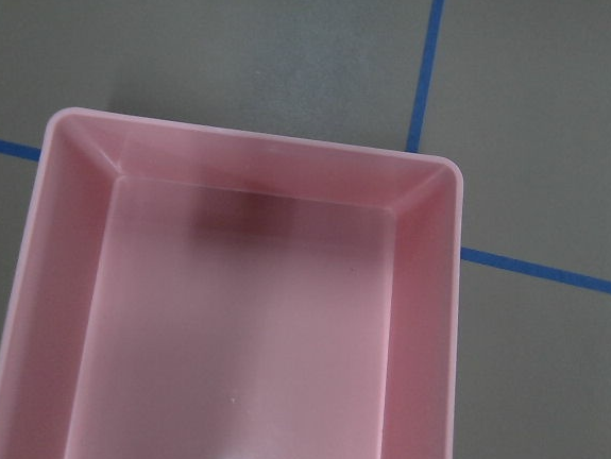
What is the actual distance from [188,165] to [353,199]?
0.12m

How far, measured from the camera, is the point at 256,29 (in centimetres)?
40.9

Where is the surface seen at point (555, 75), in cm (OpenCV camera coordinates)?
(21.7, -13.4, 43.0)

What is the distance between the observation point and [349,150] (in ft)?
0.96

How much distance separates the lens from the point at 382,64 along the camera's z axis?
16.34 inches

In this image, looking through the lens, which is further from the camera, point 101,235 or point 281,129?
point 281,129

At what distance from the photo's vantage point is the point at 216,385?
0.35 m

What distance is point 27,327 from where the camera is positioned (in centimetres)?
26.7

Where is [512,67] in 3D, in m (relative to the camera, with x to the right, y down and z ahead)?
(0.179, -0.140, 0.428)

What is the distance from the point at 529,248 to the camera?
401 millimetres

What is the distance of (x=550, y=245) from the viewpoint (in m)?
0.40

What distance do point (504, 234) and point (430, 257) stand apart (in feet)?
0.37

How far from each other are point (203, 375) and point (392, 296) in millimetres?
152

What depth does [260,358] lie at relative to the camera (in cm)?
36.0

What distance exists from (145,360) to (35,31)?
27.6cm

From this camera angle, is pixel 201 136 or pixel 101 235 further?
pixel 101 235

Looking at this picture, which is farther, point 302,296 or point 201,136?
point 302,296

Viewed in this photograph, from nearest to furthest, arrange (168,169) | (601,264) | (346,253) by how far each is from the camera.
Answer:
1. (168,169)
2. (346,253)
3. (601,264)

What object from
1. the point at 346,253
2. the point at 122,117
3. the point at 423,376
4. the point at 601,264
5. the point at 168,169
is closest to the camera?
the point at 122,117

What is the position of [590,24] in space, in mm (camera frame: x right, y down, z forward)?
(256, -184, 444)

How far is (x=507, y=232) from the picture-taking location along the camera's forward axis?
0.40m

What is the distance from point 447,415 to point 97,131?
26.2 centimetres
